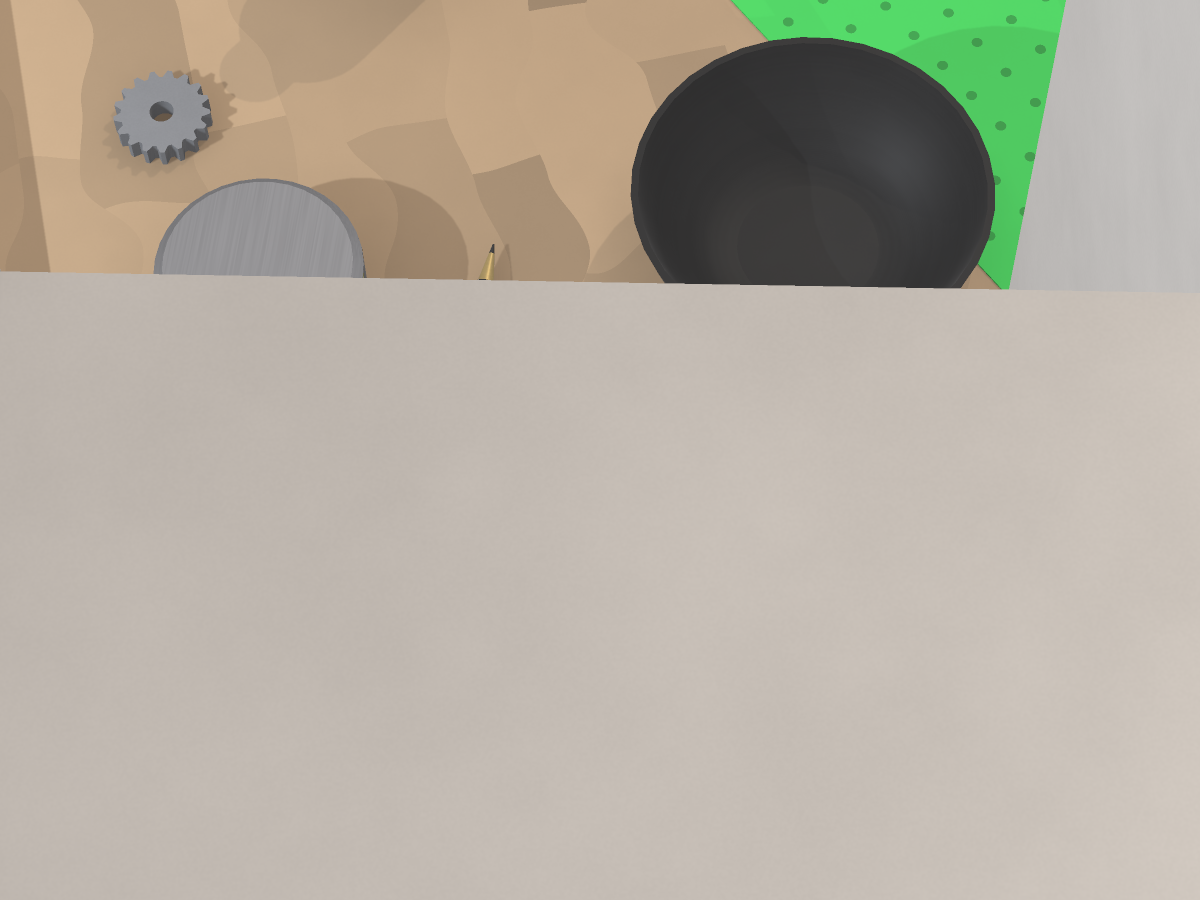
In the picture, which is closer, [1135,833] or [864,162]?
[1135,833]

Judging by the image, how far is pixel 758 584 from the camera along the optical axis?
2.013 ft

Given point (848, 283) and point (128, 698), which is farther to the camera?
point (848, 283)

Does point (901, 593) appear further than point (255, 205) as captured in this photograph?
No

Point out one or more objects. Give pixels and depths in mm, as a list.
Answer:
- bowl (813, 173): 1368 mm

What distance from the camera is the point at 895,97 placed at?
1350 mm

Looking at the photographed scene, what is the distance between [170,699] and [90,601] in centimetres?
2.6

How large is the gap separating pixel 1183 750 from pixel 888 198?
0.780 metres

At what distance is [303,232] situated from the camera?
1324 millimetres

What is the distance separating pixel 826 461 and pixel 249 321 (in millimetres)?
116

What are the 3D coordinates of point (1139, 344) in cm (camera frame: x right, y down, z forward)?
(10.5, -2.0, 63.5)

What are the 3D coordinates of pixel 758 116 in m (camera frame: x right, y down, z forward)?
(0.066, -0.139, 1.362)

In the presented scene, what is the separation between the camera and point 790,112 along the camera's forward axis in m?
1.364

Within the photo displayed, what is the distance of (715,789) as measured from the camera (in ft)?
1.953

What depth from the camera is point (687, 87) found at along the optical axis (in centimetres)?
133.6

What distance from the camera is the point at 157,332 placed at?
25.18 inches

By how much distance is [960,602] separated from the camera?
2.006 feet

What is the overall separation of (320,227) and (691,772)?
754 millimetres
